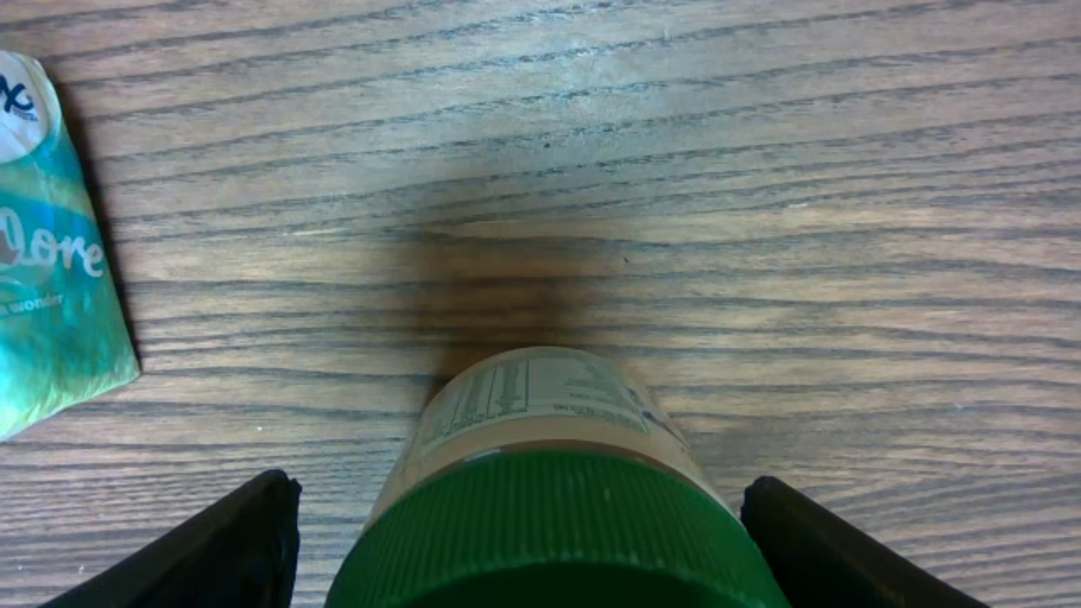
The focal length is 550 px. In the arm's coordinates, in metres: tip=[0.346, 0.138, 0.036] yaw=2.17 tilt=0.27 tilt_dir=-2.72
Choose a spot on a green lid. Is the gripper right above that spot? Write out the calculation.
Green lid: pixel (543, 529)
Going straight down, the gripper lands at: (527, 411)
Gap right in the picture: about -0.001 m
Gap up in the picture: about 0.014 m (measured in the arm's xy plane; from this camera angle, the point appears below the landing spot)
Picture right, in the arm's axes = (cos(yaw), sin(yaw)) = (cos(2.17), sin(2.17)) = (-0.564, 0.826)
Picture up, in the arm's axes = (-sin(yaw), cos(yaw)) = (-0.826, -0.564)
Move = gap right * picture right + gap up * picture up = -0.001 * (-0.564, 0.826) + 0.014 * (-0.826, -0.564) = (-0.011, -0.009) m
Target = tip + move = (0.346, 0.138) + (-0.011, -0.009) = (0.335, 0.129) m
Distance to move = sqrt((-0.011)^2 + (-0.009)^2) = 0.014 m
Lined up (within 0.02 m)? 0.014 < 0.02, so yes
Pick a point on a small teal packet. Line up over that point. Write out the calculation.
Small teal packet: pixel (65, 343)
Going straight down, the gripper lands at: (527, 411)
Gap right in the picture: about -0.098 m
Gap up in the picture: about 0.022 m
Picture right, in the arm's axes = (cos(yaw), sin(yaw)) = (cos(2.17), sin(2.17)) = (-0.564, 0.826)
Picture up, in the arm's axes = (-sin(yaw), cos(yaw)) = (-0.826, -0.564)
Move = gap right * picture right + gap up * picture up = -0.098 * (-0.564, 0.826) + 0.022 * (-0.826, -0.564) = (0.037, -0.093) m
Target = tip + move = (0.346, 0.138) + (0.037, -0.093) = (0.383, 0.045) m
Distance to move = sqrt(0.037^2 + (-0.093)^2) = 0.100 m
Lined up before moving (within 0.02 m)? 0.100 >= 0.02, so no
